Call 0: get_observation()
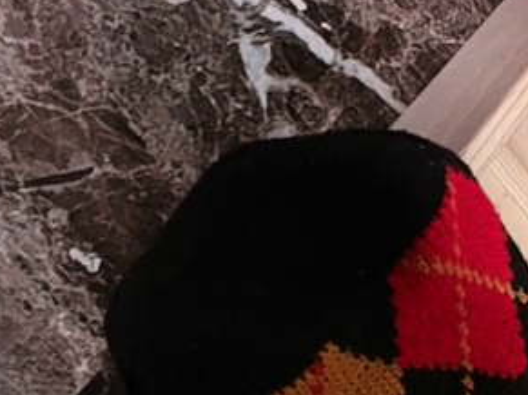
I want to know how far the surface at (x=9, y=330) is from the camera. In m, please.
0.137 meters
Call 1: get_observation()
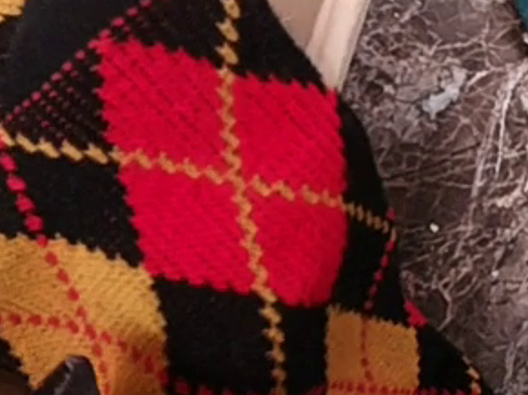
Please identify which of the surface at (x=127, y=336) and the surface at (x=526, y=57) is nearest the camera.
The surface at (x=127, y=336)
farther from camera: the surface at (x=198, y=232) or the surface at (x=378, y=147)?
The surface at (x=378, y=147)
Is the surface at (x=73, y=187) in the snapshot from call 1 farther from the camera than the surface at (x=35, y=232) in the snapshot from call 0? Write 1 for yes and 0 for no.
0
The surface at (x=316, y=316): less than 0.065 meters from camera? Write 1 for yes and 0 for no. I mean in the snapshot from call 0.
0
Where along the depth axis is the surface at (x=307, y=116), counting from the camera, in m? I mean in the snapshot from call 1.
0.090 meters
